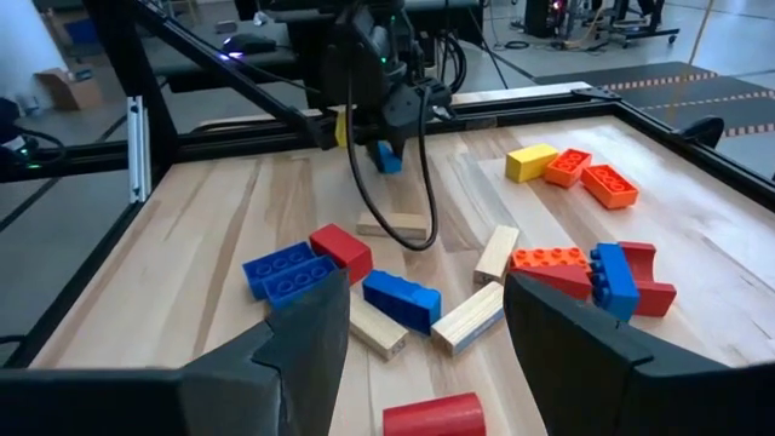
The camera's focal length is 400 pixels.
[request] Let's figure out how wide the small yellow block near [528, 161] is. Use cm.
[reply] 3.9 cm
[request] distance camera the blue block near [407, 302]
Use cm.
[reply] 31.2 cm
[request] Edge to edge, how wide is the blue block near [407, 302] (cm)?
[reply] 3.3 cm
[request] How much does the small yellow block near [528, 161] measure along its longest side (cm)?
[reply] 6.6 cm
